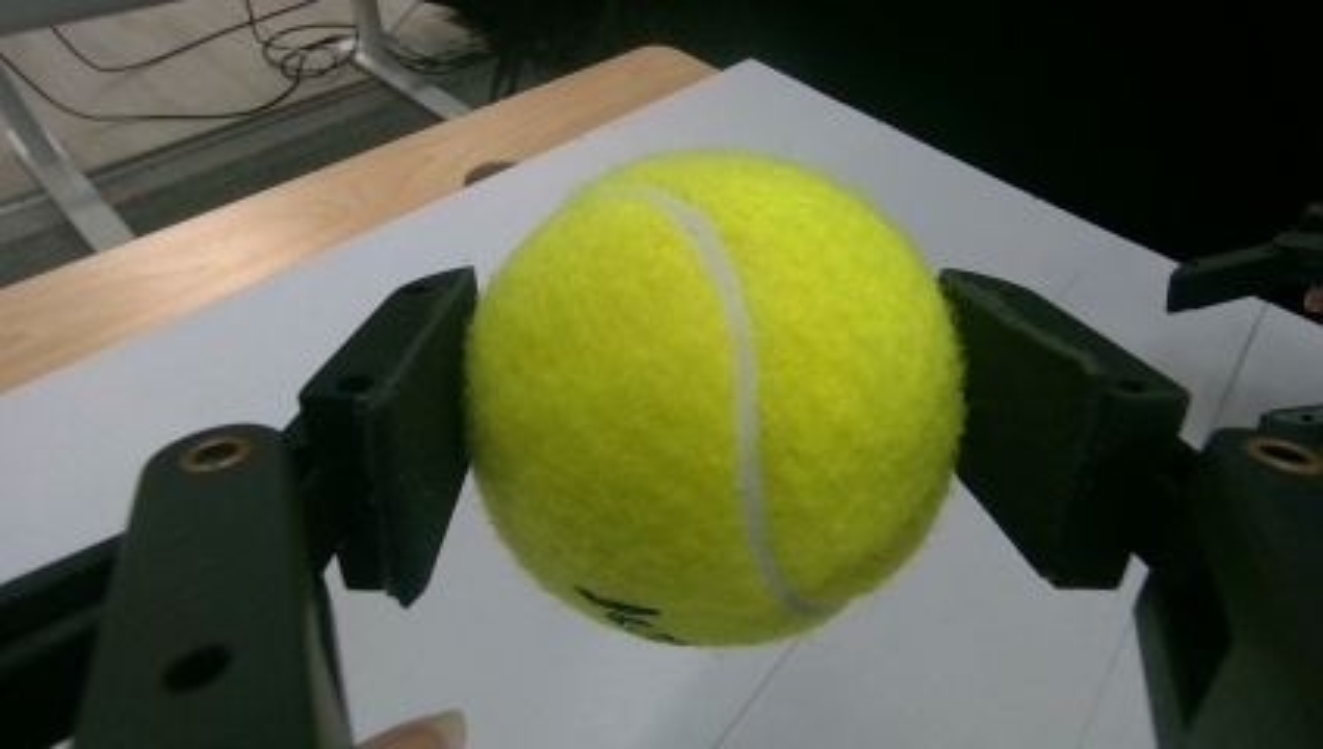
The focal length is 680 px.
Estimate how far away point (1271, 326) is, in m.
0.40
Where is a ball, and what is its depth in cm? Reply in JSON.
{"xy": [709, 401], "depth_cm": 7.5}
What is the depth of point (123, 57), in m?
1.82
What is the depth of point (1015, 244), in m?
0.43
